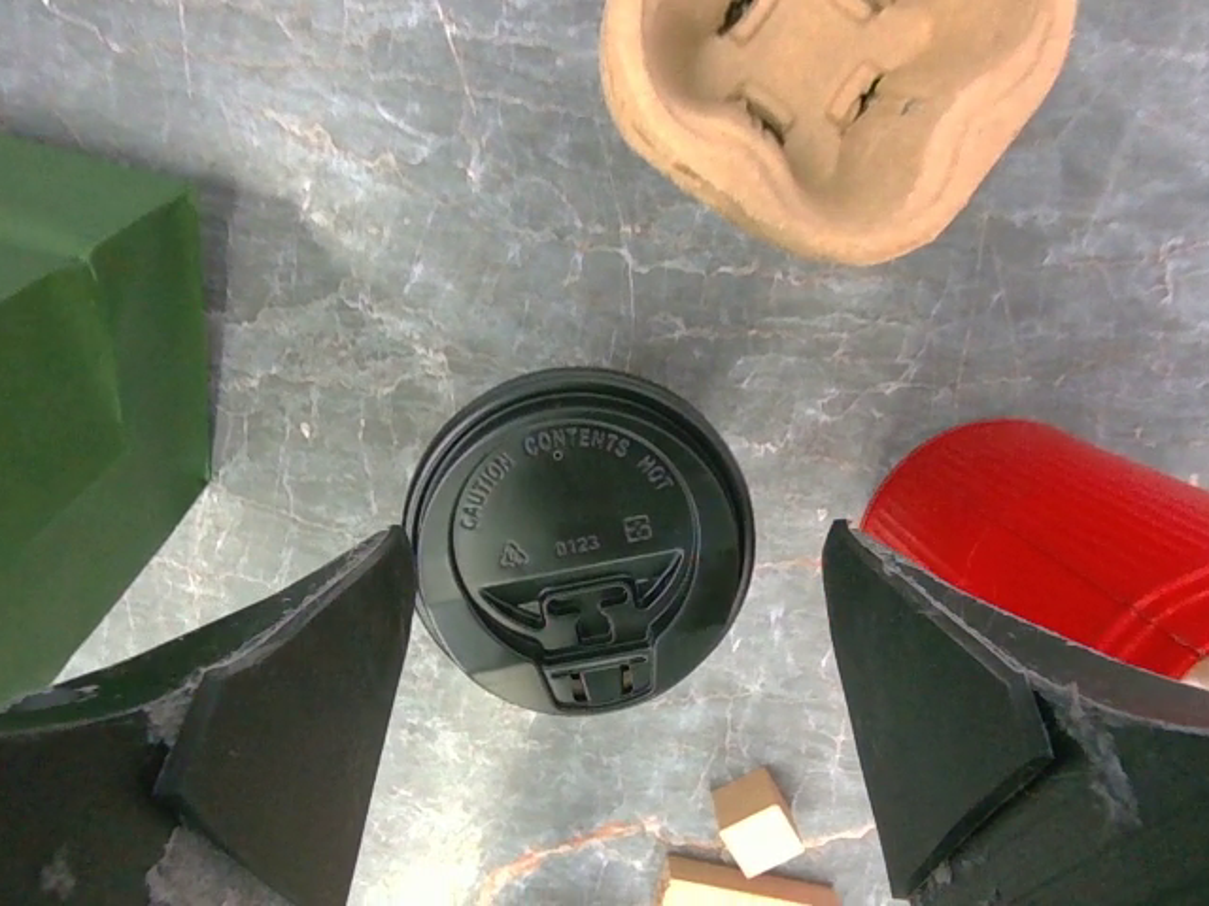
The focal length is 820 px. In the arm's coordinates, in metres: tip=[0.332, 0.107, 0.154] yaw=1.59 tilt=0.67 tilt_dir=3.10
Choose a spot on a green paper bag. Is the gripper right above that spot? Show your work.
Green paper bag: pixel (16, 274)
Going straight down, the gripper lands at: (611, 485)
Gap right in the picture ≈ -0.123 m
Gap up in the picture ≈ 0.049 m
Picture right, in the arm's axes = (cos(yaw), sin(yaw)) = (cos(1.59), sin(1.59)) = (-0.019, 1.000)
Picture up, in the arm's axes = (-sin(yaw), cos(yaw)) = (-1.000, -0.019)
Move = gap right * picture right + gap up * picture up = -0.123 * (-0.019, 1.000) + 0.049 * (-1.000, -0.019) = (-0.047, -0.124) m
New position = tip + move = (0.332, 0.107) + (-0.047, -0.124) = (0.285, -0.017) m
Length of the move = sqrt((-0.047)^2 + (-0.124)^2) = 0.133 m
Lined up (within 0.02 m)? 0.133 >= 0.02, so no
